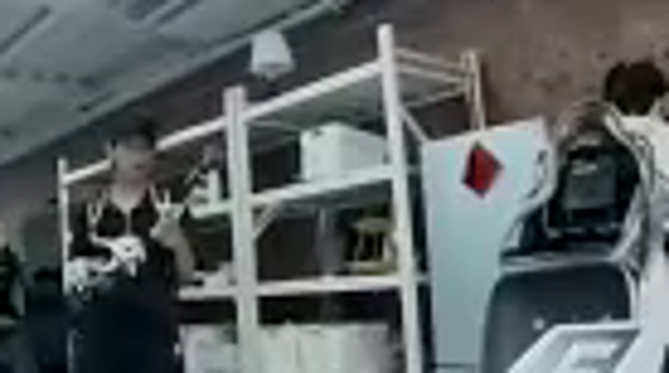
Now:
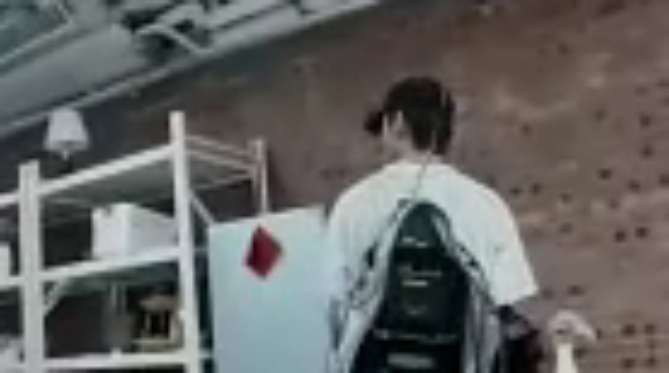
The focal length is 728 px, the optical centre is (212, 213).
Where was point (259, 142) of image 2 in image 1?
[471, 55]
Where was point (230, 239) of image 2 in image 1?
[445, 157]
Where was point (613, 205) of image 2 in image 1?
out of view
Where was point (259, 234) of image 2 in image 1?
[476, 151]
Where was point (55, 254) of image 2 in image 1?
[264, 178]
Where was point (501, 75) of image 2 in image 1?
out of view
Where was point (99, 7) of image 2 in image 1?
out of view
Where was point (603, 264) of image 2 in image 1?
out of view
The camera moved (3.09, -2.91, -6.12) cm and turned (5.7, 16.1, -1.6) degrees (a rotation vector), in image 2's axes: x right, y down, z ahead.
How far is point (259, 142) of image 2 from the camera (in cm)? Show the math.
Match in image 1: (471, 55)
Lens distortion: too large to triangulate
Depth by eye ≈ 354.0 cm
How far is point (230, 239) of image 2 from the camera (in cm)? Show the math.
Match in image 1: (445, 157)
Lens distortion: small
Without the rotation = (445, 157) rotated by (-5.7, -16.1, 1.6) degrees = (233, 234)
Parallax in y = 234 − 239 = -5 px, too small to triangulate
Depth by eye ≈ 291.3 cm
